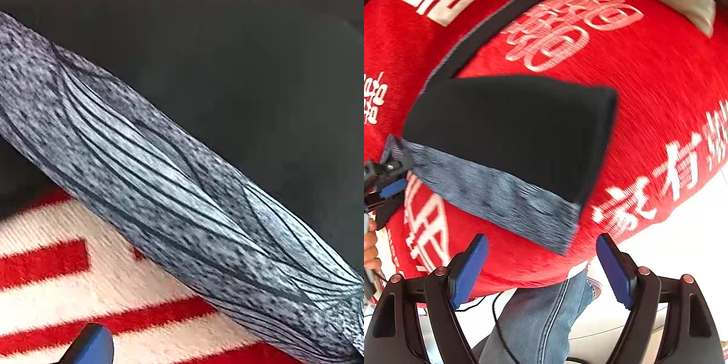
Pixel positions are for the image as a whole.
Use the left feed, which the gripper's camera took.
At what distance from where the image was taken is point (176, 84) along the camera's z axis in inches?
6.14

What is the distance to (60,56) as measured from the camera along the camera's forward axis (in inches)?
5.70

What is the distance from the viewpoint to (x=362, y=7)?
20.5cm

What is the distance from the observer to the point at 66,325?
0.490 feet

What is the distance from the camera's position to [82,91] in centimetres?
14.1
